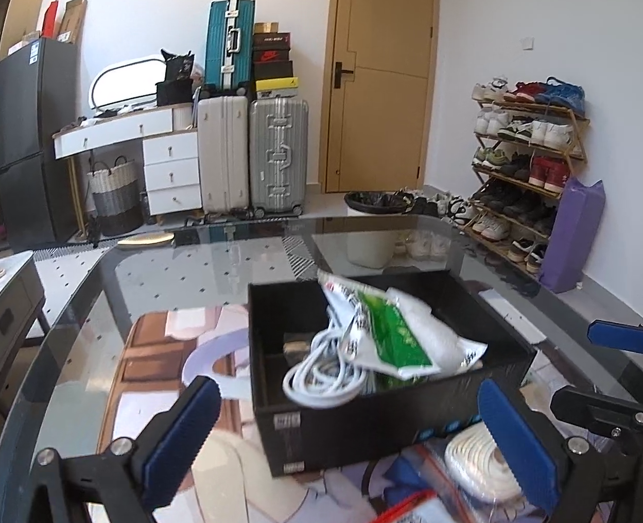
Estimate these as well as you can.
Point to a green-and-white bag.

(399, 336)

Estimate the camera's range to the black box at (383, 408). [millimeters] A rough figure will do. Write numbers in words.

One hundred forty-five millimetres

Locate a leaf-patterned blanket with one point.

Leaf-patterned blanket not found

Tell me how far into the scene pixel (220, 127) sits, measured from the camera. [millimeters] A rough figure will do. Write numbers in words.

One thousand six hundred nineteen millimetres

